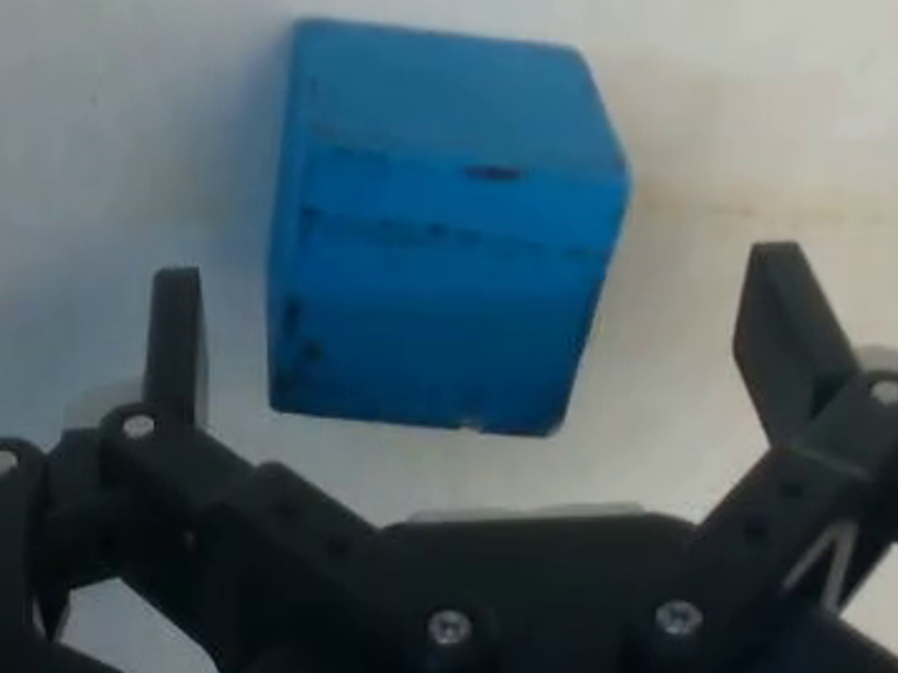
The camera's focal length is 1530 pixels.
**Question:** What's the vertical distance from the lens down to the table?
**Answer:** 0.261 meters

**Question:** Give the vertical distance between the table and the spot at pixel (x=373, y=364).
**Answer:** 0.052 meters

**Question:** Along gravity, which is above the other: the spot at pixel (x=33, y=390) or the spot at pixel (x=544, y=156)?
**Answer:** the spot at pixel (x=544, y=156)

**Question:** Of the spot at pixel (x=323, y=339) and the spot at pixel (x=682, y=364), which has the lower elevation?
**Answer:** the spot at pixel (x=682, y=364)

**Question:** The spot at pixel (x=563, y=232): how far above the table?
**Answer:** 0.052 meters

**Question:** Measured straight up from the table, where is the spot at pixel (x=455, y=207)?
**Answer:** 0.052 meters

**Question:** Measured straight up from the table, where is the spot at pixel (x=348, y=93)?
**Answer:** 0.032 meters

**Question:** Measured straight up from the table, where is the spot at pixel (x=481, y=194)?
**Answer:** 0.051 meters

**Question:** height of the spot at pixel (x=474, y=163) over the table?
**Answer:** 0.051 meters

